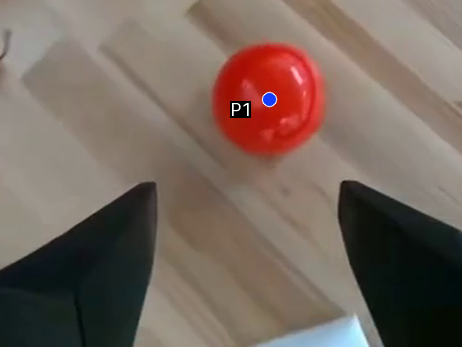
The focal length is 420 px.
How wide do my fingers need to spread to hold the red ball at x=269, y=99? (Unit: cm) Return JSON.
{"result_cm": 5.2}
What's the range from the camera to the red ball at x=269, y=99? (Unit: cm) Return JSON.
{"result_cm": 18.9}
